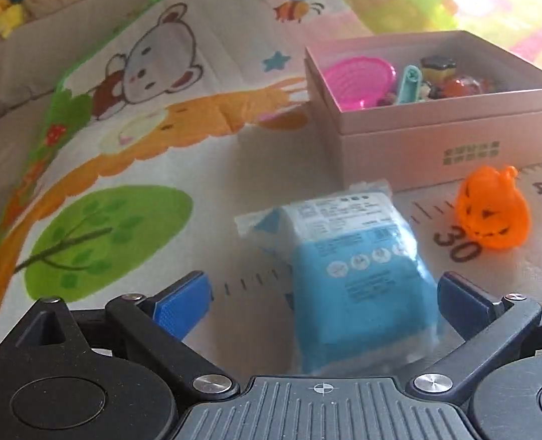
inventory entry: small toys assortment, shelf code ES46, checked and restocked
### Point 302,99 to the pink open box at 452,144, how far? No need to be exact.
The distance is about 226 mm.

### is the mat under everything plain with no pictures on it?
no, it has printed pictures on it, like a bear's face and some leaves.

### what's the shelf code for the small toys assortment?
ES46

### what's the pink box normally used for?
it's for keeping small things together in one place.

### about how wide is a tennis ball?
a tennis ball is about 6.7 cm across.

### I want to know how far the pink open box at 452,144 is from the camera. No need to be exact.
That's 235 mm.

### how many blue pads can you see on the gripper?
two

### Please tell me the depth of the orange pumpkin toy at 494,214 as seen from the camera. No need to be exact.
190 mm, roughly.

